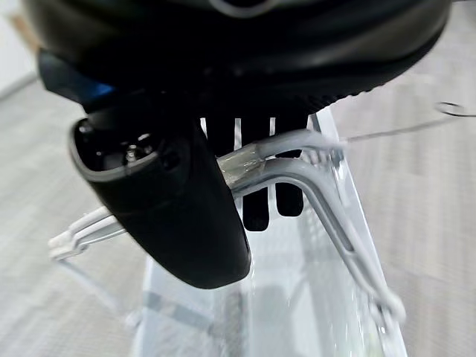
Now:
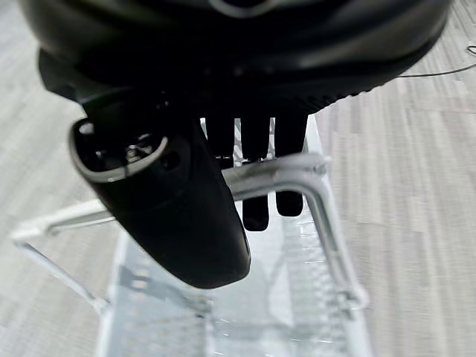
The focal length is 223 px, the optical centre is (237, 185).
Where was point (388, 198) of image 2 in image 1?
[457, 249]
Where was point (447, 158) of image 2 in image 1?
out of view
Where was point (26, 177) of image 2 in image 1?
hidden
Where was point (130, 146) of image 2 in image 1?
on the gripper
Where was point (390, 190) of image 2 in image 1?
[459, 240]
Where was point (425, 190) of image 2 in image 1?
out of view
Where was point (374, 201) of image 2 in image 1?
[440, 252]
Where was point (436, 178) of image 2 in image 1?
out of view
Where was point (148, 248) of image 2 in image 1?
on the gripper
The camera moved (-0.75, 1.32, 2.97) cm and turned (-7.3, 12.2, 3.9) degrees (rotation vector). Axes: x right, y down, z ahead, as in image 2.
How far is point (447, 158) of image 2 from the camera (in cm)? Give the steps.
Match in image 1: out of view, so can't triangulate
Depth by eye ≈ 75.3 cm
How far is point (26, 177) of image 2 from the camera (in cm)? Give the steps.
Match in image 1: hidden, so can't triangulate
Depth by eye ≈ 86.6 cm
